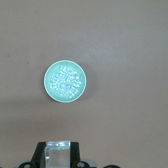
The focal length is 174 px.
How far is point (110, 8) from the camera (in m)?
0.58
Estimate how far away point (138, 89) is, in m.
0.61
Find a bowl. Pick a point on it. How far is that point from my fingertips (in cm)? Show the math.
Where the fingertips would meet: at (57, 151), depth ≈ 16.4 cm
Bowl: at (65, 81), depth ≈ 57.9 cm
Forward = object depth − fingertip depth = 57.9 − 16.4 = 41.5 cm
Right of the fingertips ≈ -0.2 cm
Down from the fingertips ≈ -8.4 cm
Straight-line distance = √(forward² + right² + down²) = √(41.5² + (-0.2)² + (-8.4)²) = 42.3 cm
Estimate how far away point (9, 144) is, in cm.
62.9
